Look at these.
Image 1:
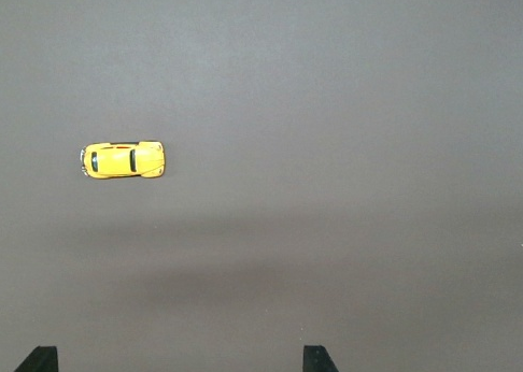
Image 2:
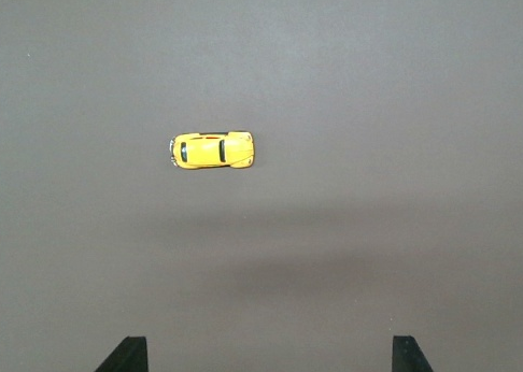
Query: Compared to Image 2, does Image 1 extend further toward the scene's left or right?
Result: Right
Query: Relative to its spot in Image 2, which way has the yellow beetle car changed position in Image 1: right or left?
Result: Left
